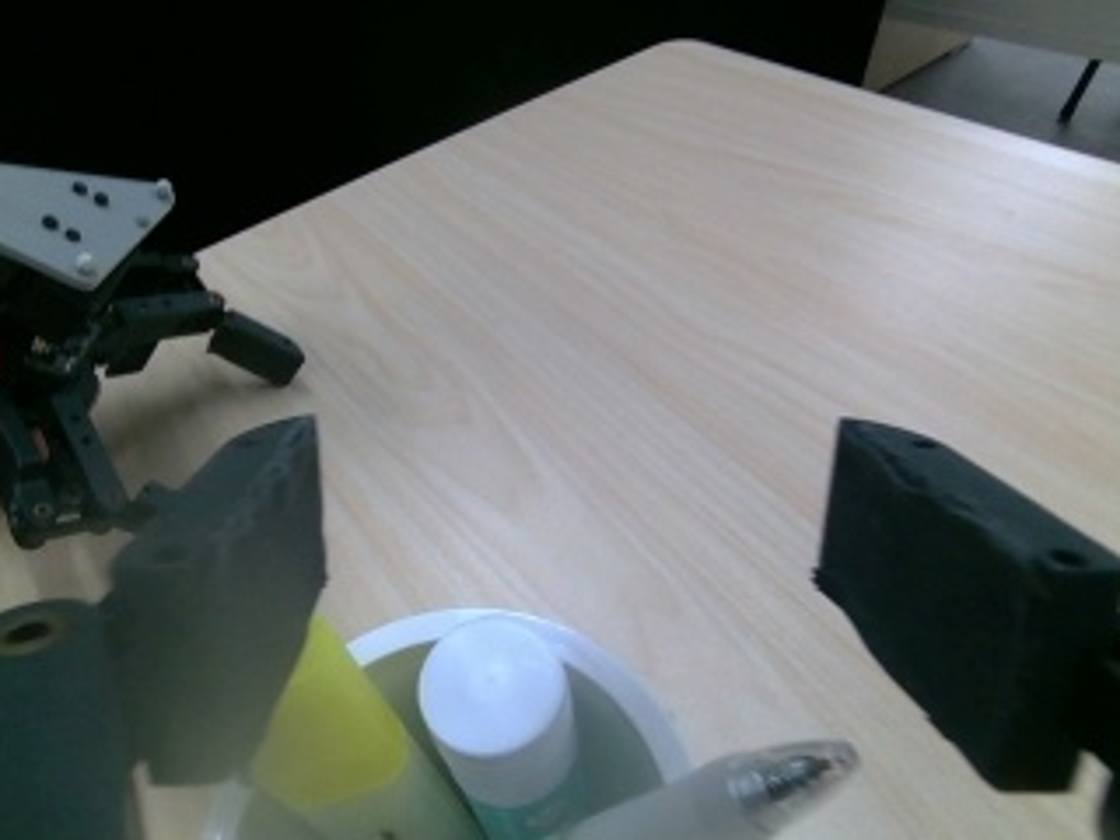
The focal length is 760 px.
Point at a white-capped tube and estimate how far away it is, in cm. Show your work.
Position in the image: (498, 698)
Edges: (433, 736), (572, 720)
Apparent size = √((572 − 433)² + (736 − 720)²) = 140 px
Actual size ≈ 2.4 cm
Distance from the camera = focal length × actual size / apparent size = 760 × 2.4 / 140 = 13.0 cm
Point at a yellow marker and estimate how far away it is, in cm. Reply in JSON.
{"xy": [337, 736], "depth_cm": 12.7}
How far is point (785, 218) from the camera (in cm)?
39.4
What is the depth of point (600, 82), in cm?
54.8
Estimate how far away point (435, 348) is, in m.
0.365
